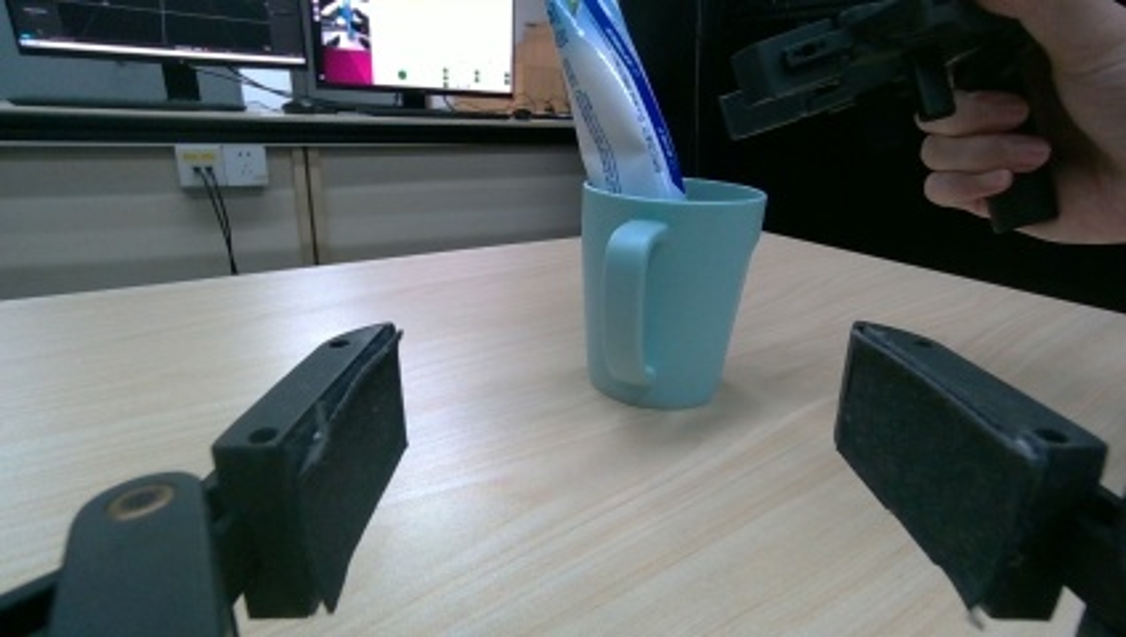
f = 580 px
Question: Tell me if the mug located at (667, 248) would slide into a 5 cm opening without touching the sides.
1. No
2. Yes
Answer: 1. No

